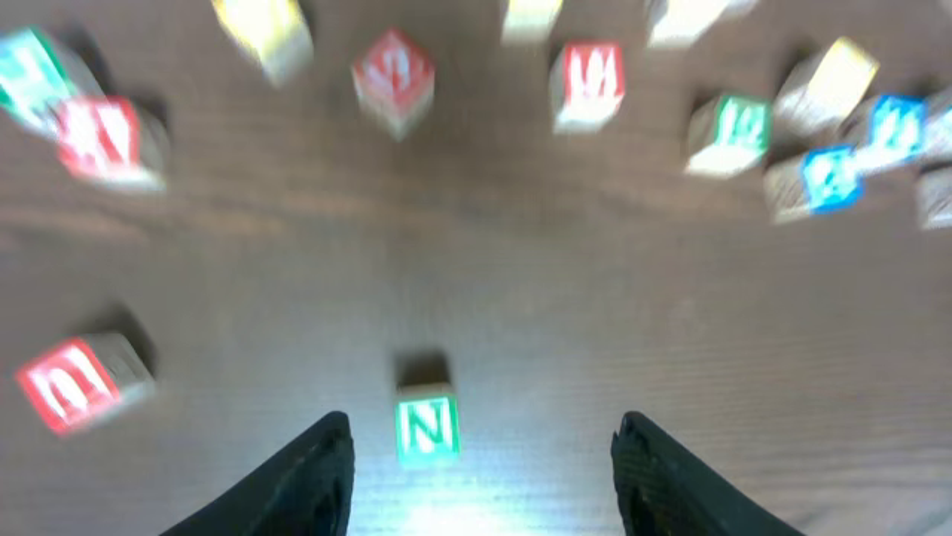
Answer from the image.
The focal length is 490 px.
lateral correction for the red block ... 17.6 centimetres to the left
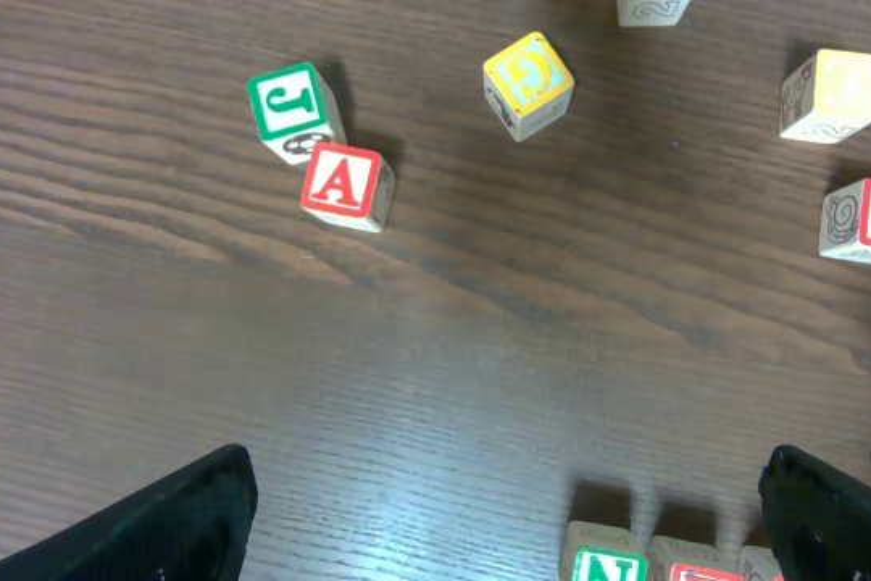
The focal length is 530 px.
lateral correction for the yellow cube @ [528, 84] ... 1.1 centimetres to the right
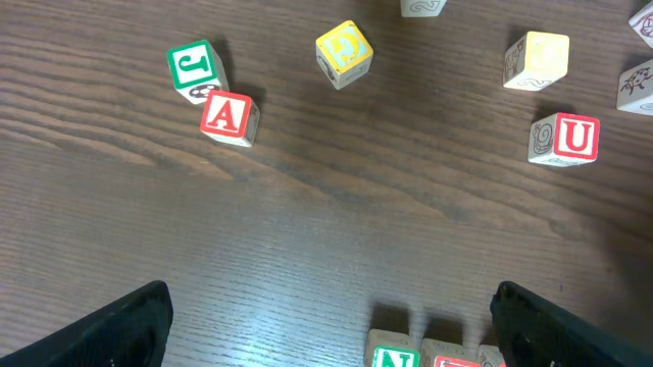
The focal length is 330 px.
lateral correction for the cube @ [227, 115] ... 6.8 centimetres to the left
